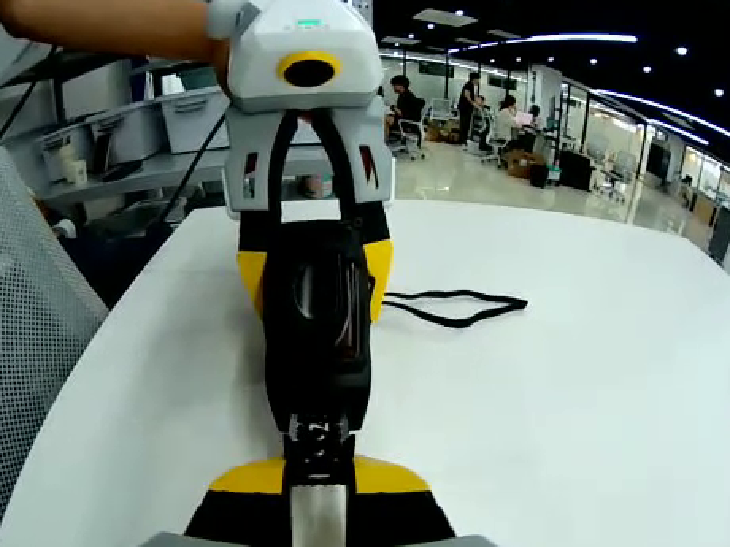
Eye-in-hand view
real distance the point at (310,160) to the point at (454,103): 5361 millimetres
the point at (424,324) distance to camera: 240 millimetres
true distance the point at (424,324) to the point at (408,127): 4382 millimetres
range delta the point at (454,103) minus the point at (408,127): 1056 millimetres
